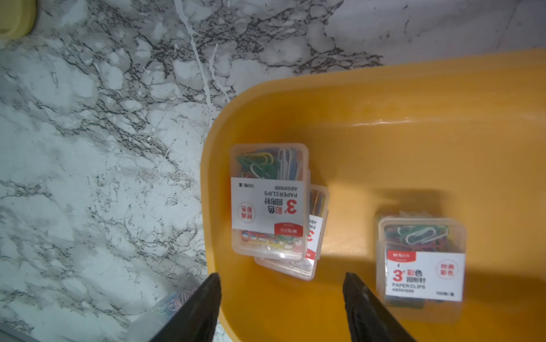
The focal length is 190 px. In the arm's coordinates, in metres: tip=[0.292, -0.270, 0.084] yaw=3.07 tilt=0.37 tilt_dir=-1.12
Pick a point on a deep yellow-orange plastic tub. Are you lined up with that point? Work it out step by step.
Deep yellow-orange plastic tub: at (427, 137)
Where the gripper would land: (287, 253)
Gap right in the image ≈ 0.093 m
Gap up in the image ≈ 0.067 m
Image right, in the arm's axes = (cos(yaw), sin(yaw)) = (cos(3.07), sin(3.07)) = (-0.997, 0.072)
Image up, in the arm's axes = (-sin(yaw), cos(yaw)) = (-0.072, -0.997)
Move = gap right · image right + gap up · image up = 0.093 · (-0.997, 0.072) + 0.067 · (-0.072, -0.997) = (-0.098, -0.060) m
Target = tip + move = (0.292, -0.270) + (-0.098, -0.060) = (0.194, -0.330) m
Distance to move = √((-0.098)² + (-0.060)²) = 0.115 m
Lined up (within 0.02 m)? 0.115 ≥ 0.02, so no
